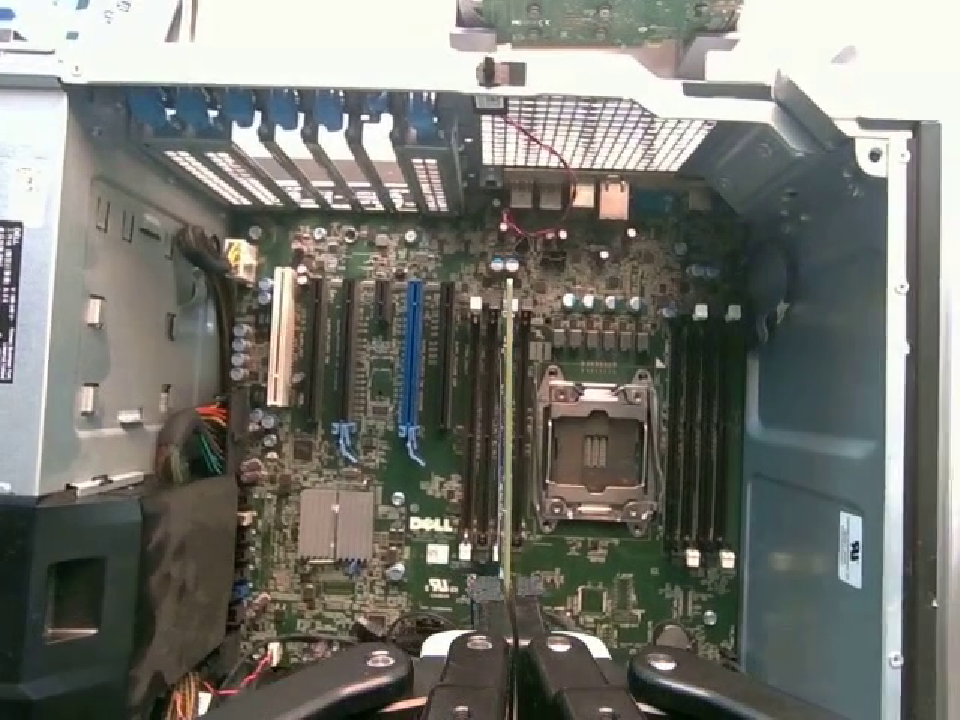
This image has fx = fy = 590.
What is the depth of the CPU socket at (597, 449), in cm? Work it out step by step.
Physical size ≈ 8.4 cm
Endpoints: (594, 520), (601, 382)
Apparent size = √((601 − 594)² + (520 − 382)²) = 138 px
Depth = focal length × physical size / apparent size = 590 × 8.4 / 138 = 35.9 cm
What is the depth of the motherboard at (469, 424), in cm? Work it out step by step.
Physical size ≈ 30.3 cm
Endpoints: (251, 424), (741, 424)
Apparent size = 741 − 251 = 490 px
Depth = focal length × physical size / apparent size = 590 × 30.3 / 490 = 36.5 cm
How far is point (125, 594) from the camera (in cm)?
24.9
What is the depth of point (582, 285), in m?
0.372
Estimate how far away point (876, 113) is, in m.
0.223
